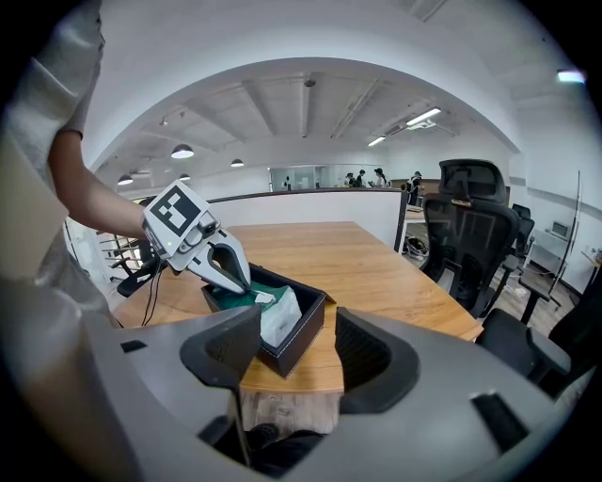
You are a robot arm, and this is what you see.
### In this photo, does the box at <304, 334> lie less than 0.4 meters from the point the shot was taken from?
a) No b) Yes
b

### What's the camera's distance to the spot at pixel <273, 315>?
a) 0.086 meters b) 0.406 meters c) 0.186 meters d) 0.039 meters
c

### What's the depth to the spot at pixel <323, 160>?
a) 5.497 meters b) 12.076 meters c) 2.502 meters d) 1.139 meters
a

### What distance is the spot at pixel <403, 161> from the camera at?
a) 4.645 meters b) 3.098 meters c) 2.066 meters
a

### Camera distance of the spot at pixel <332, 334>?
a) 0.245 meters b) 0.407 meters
a

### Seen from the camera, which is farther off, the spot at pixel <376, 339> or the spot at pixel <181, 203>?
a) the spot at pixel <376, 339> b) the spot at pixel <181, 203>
b

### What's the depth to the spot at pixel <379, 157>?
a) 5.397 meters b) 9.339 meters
a

